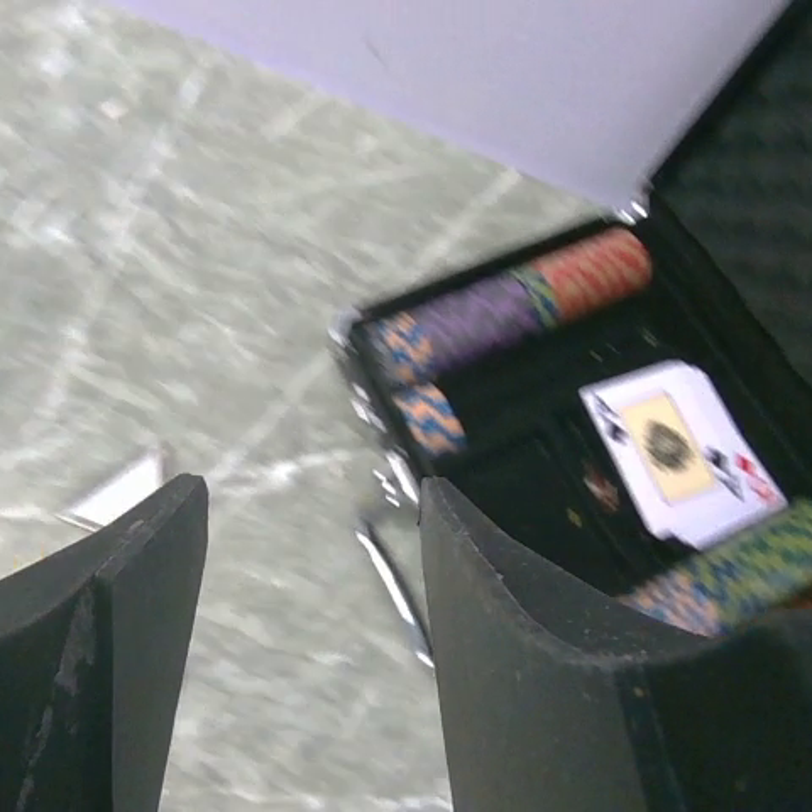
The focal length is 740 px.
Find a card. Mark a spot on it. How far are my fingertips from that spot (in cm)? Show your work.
Where the fingertips would meet: pixel (309, 495), depth ≈ 14.9 cm
Card: pixel (701, 486), depth ≈ 39.9 cm
Ahead = object depth - fingertip depth = 39.9 - 14.9 = 25.0 cm
Right of the fingertips ≈ 20.4 cm
Down from the fingertips ≈ 2.7 cm
Total distance = √(ahead² + right² + down²) = √(25.0² + 20.4² + 2.7²) = 32.4 cm
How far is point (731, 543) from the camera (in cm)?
37.9
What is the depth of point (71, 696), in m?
0.076
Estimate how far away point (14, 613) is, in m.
0.079
